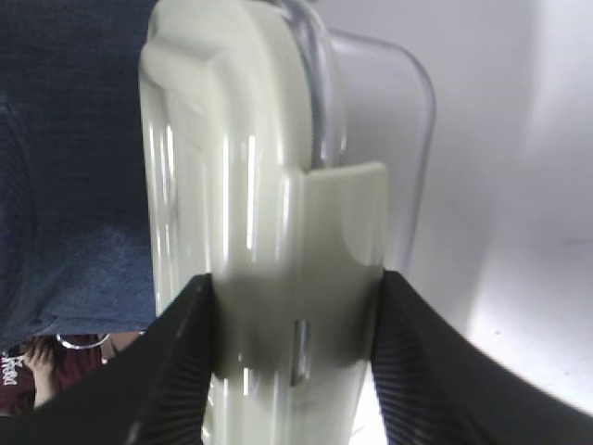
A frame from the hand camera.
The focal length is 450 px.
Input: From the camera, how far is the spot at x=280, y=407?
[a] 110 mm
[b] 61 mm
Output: [a] 110 mm
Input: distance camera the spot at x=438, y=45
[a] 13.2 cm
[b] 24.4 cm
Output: [a] 13.2 cm
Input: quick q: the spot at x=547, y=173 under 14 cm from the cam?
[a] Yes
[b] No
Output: [a] Yes
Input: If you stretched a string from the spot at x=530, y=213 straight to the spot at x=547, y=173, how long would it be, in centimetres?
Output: 1.1 cm
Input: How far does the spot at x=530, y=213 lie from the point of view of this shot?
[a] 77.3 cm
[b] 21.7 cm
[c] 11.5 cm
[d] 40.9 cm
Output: [c] 11.5 cm
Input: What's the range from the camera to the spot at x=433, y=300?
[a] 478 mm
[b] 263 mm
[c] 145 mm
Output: [c] 145 mm
